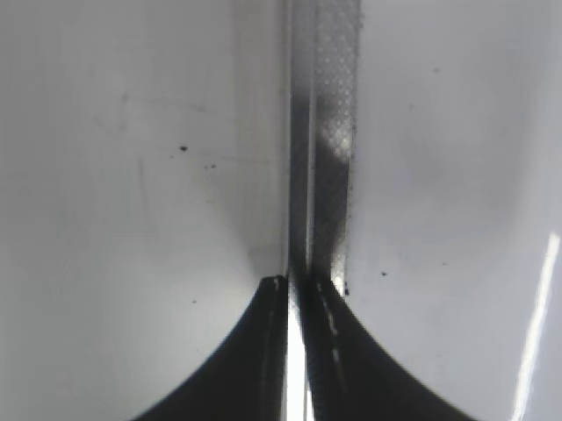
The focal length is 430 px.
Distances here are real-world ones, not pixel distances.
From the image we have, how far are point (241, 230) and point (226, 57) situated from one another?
0.044 metres

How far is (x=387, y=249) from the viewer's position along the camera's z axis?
118mm

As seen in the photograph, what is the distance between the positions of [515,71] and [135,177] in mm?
97

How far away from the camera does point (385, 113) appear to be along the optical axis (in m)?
0.106

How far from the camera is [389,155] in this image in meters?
0.109

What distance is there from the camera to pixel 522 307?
0.419 ft

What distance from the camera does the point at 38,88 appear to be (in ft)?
0.334

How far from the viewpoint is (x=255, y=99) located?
104 mm

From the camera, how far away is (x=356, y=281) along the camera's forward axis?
0.121 metres

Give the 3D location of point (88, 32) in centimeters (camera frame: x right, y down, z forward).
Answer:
(-4.3, -3.7, 9.8)

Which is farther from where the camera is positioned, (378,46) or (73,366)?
(73,366)

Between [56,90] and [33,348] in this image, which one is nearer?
[56,90]

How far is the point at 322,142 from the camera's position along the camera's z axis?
0.351 feet

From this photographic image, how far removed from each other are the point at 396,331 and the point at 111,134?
0.096 m

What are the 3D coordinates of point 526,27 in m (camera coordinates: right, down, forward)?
(0.057, -0.039, 0.100)

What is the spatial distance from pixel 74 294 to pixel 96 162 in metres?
0.040

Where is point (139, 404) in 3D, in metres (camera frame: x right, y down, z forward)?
(-0.045, 0.066, 0.137)

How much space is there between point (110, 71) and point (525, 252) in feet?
0.388

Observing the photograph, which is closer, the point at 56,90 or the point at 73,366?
the point at 56,90

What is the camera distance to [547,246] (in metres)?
0.121

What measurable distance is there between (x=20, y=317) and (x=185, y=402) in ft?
0.271
